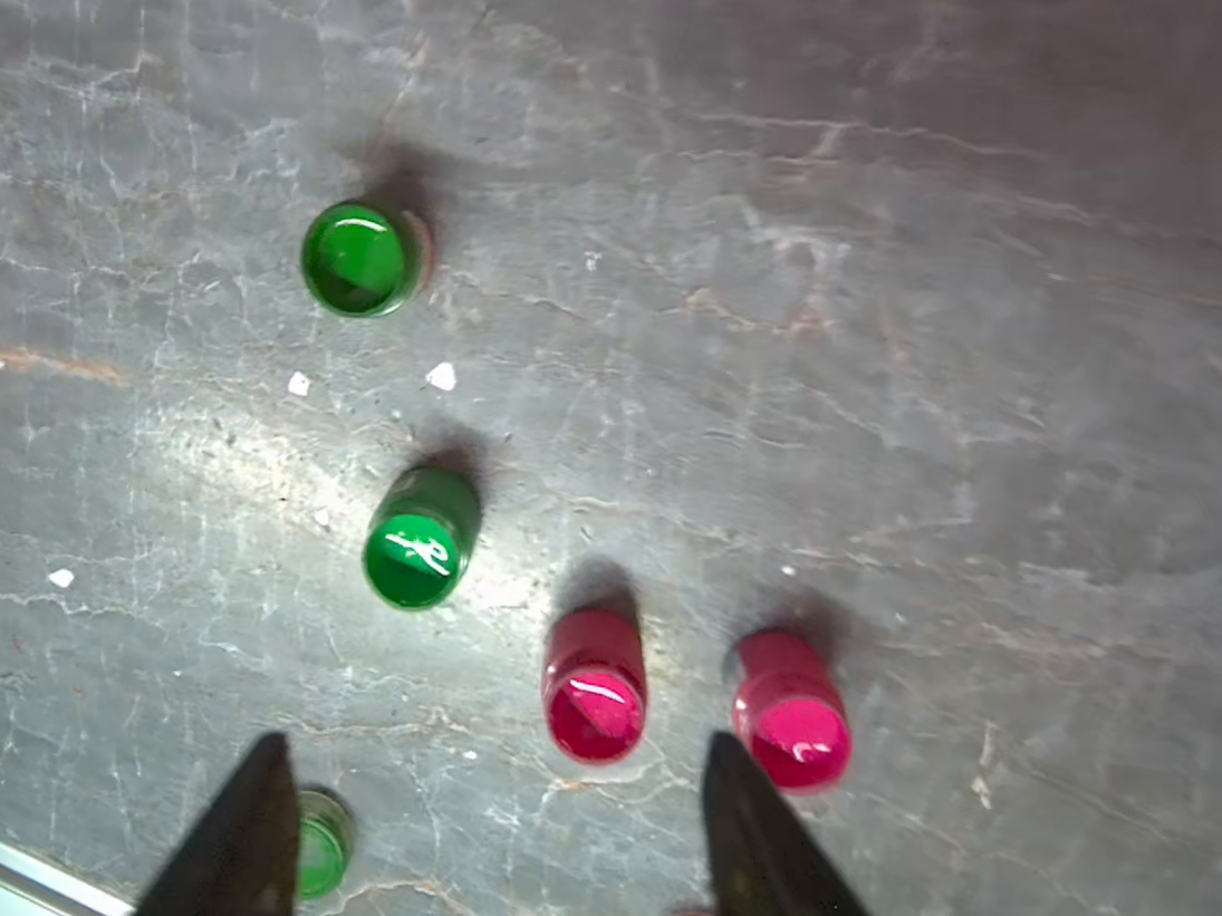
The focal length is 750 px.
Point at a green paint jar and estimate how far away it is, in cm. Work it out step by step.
Location: (423, 531)
Edge pixels: (371, 523), (469, 554)
Apparent span = sqrt((469 - 371)^2 + (554 - 523)^2) = 103 px
True span ≈ 3.0 cm
Distance = focal length * true span / apparent span = 750 * 3.0 / 103 = 21.8 cm
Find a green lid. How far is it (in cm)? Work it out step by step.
Location: (364, 248)
Edge pixels: (302, 244), (419, 276)
Apparent span = sqrt((419 - 302)^2 + (276 - 244)^2) = 121 px
True span ≈ 3.4 cm
Distance = focal length * true span / apparent span = 750 * 3.4 / 121 = 21.1 cm
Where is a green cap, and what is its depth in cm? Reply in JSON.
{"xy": [327, 825], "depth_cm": 27.2}
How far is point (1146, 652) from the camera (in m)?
0.23
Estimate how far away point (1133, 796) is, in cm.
24.4
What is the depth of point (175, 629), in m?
0.27
